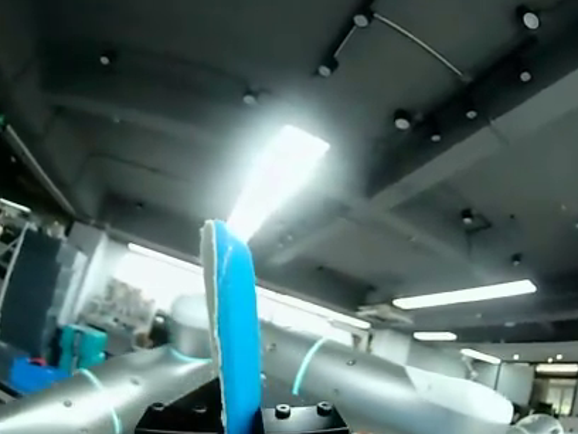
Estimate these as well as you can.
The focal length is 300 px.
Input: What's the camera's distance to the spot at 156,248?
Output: 4.95 m.
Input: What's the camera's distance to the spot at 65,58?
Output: 2.23 m.
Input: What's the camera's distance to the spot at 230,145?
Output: 3.11 m.
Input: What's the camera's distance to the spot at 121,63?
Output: 2.32 m.
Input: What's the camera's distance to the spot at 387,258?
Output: 4.14 m.
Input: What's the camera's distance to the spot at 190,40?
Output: 2.07 m.
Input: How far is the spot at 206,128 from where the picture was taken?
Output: 2.98 m.
